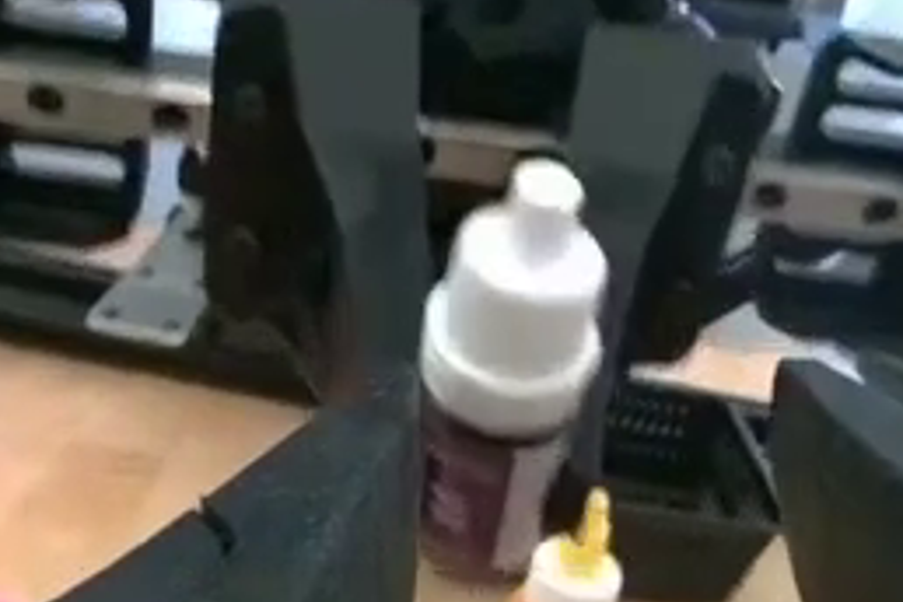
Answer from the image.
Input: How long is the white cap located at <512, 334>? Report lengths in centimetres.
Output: 3 centimetres.
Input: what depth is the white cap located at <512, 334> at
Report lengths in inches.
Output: 4 inches.
